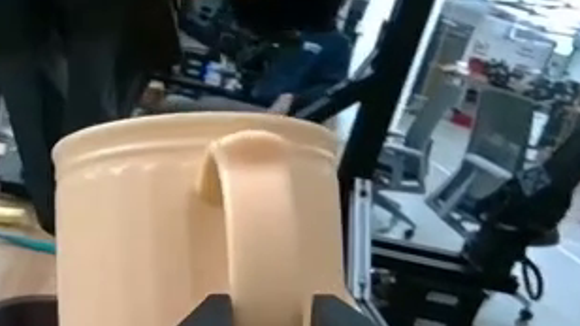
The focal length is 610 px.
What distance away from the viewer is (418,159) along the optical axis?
3749 mm

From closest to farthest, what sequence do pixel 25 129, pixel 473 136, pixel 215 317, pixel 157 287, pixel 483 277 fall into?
pixel 215 317
pixel 157 287
pixel 25 129
pixel 483 277
pixel 473 136

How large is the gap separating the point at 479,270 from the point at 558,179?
0.505 ft

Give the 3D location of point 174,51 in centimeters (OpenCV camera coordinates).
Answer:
(-4.1, -3.9, 21.5)

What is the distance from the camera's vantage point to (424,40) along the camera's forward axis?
80.3cm

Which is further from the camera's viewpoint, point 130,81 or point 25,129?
point 130,81

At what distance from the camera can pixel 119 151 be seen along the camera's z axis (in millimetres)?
124

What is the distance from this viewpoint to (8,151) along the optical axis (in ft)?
2.46

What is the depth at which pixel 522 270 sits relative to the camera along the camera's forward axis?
3.056 feet

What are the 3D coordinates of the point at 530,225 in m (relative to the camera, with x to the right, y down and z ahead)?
(0.308, 0.082, 0.819)

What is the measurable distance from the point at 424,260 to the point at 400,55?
0.924 feet

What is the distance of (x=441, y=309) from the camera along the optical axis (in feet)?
2.78

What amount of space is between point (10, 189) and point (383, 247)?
48.9cm

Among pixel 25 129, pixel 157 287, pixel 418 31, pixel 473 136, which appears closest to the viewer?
pixel 157 287

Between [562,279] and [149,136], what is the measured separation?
4602mm

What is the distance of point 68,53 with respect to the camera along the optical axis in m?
0.19

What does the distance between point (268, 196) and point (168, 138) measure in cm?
2.6

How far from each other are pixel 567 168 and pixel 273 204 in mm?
781

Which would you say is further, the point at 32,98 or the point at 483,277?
the point at 483,277

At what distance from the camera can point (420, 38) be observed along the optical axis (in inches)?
28.77

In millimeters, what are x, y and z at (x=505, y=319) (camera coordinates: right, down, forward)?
(1140, 838, 3310)

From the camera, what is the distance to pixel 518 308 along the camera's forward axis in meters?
3.52

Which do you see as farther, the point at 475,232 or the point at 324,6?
the point at 475,232
